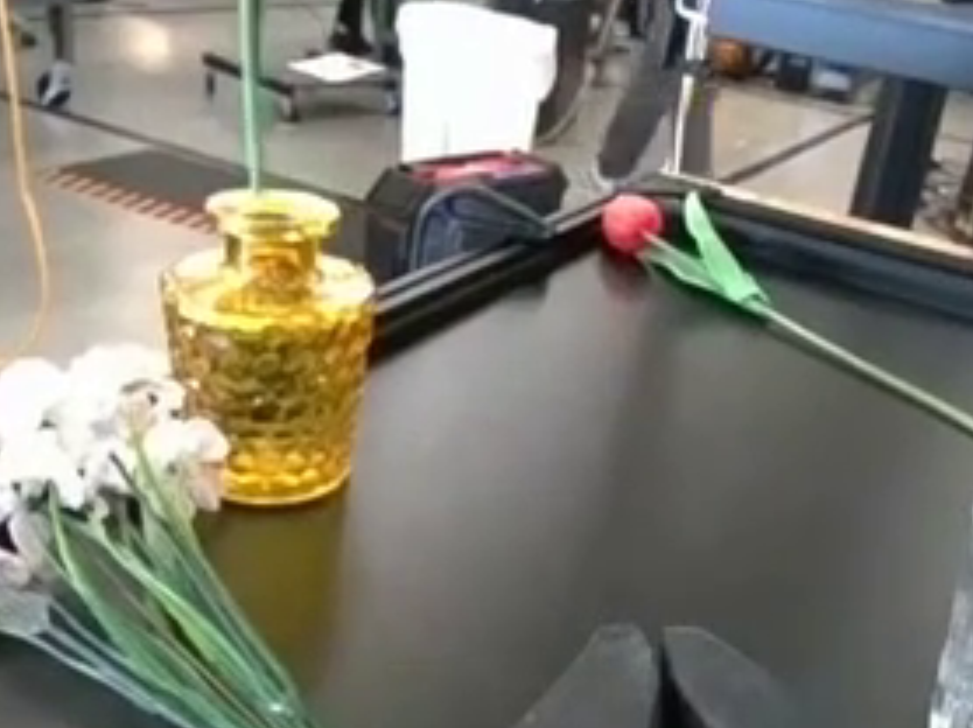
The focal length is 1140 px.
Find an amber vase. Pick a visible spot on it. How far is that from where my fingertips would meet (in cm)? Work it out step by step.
Where the fingertips would meet: pixel (661, 674), depth ≈ 11.0 cm
Amber vase: pixel (267, 344), depth ≈ 37.6 cm
Forward = object depth − fingertip depth = 37.6 − 11.0 = 26.6 cm
Right of the fingertips ≈ -10.6 cm
Down from the fingertips ≈ -6.3 cm
Distance = √(forward² + right² + down²) = √(26.6² + (-10.6)² + (-6.3)²) = 29.3 cm
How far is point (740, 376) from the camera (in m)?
0.568
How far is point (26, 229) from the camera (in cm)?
305.5
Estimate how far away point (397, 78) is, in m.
4.673
